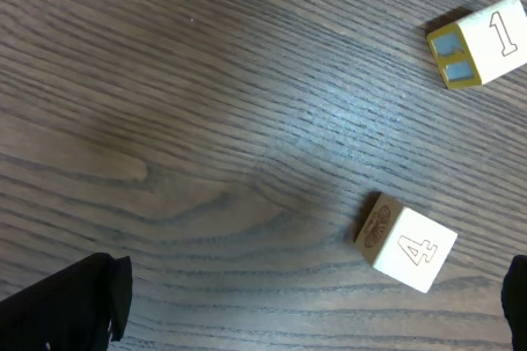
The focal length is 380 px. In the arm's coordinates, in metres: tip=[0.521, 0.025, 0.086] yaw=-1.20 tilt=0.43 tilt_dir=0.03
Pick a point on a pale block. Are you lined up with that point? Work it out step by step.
Pale block: pixel (405, 242)
Going straight down, the gripper lands at: (272, 204)
Gap right in the picture ≈ 0.055 m
Gap up in the picture ≈ -0.012 m
Picture right, in the arm's axes = (cos(yaw), sin(yaw)) = (cos(-1.20), sin(-1.20)) = (0.362, -0.932)
Picture up, in the arm's axes = (-sin(yaw), cos(yaw)) = (0.932, 0.362)
Move = gap right · picture right + gap up · picture up = 0.055 · (0.362, -0.932) + (-0.012) · (0.932, 0.362) = (0.009, -0.056) m
New position = tip + move = (0.521, 0.025) + (0.009, -0.056) = (0.530, -0.031) m
Length of the move = √(0.009² + (-0.056)²) = 0.057 m
Lined up (within 0.02 m)? 0.057 ≥ 0.02, so no
